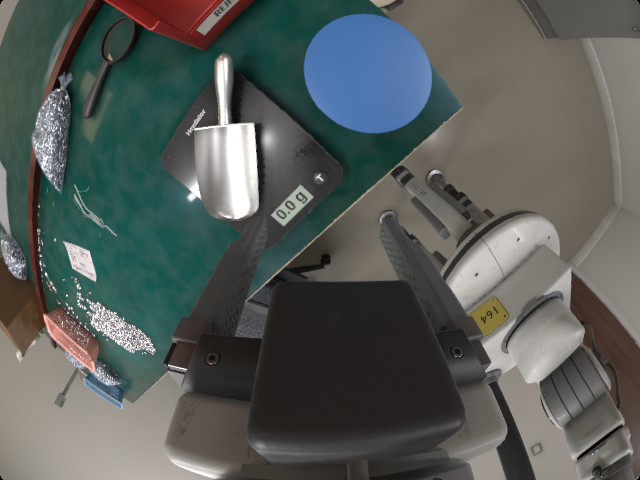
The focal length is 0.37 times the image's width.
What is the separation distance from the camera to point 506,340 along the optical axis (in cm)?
28.6

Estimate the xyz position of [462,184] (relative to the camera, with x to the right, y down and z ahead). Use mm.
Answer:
(741, -289, 1073)

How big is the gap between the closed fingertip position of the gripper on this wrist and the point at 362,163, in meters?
0.179

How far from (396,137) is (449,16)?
43.56 inches

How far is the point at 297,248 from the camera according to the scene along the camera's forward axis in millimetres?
372

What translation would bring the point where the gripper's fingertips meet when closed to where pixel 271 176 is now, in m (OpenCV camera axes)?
(-0.066, -0.073, 0.131)

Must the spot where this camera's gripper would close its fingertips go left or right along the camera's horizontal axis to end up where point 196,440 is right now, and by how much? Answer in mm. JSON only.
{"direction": "left", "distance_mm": 29}

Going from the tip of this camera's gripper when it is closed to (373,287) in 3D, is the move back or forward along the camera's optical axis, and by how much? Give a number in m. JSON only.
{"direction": "back", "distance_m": 0.120}

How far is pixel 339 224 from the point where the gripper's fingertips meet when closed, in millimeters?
1018

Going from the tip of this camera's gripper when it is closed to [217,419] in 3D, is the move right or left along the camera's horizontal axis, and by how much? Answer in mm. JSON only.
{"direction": "left", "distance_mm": 25}

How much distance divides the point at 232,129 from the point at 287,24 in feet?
0.523

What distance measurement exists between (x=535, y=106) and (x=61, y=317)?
242.9 cm

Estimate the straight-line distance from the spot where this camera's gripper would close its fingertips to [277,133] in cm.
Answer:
17.0

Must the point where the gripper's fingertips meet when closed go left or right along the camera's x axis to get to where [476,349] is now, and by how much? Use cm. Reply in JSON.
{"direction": "right", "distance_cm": 5.2}

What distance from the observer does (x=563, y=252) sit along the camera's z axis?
1309 millimetres

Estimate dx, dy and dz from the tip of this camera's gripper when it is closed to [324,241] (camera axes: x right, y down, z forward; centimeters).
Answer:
(2.0, 1.7, 105.6)

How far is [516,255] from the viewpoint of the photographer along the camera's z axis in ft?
1.014

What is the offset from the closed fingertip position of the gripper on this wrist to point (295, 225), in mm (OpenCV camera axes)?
(-37, -11, 166)

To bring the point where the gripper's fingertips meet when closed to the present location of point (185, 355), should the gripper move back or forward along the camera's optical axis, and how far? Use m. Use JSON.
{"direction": "back", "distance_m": 0.107}

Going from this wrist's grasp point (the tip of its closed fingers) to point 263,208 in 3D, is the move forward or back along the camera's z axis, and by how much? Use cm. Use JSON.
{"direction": "forward", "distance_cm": 15.2}
